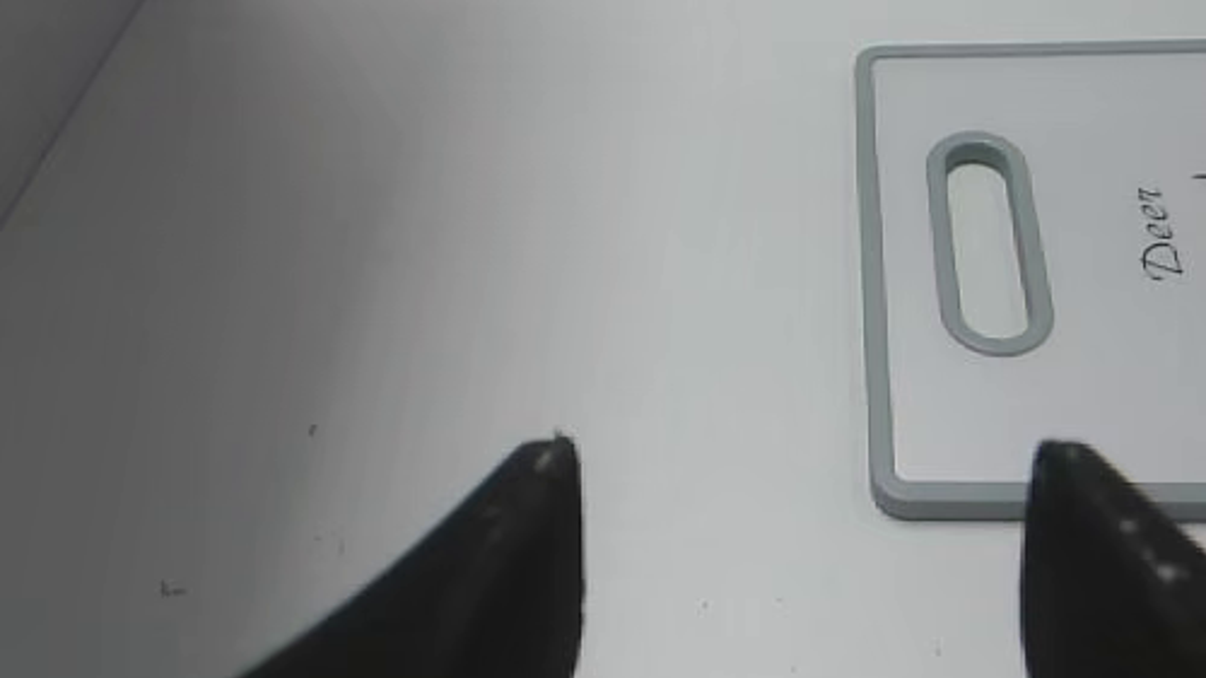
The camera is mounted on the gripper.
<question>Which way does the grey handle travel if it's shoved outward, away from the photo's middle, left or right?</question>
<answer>right</answer>
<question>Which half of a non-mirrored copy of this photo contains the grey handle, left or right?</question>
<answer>right</answer>
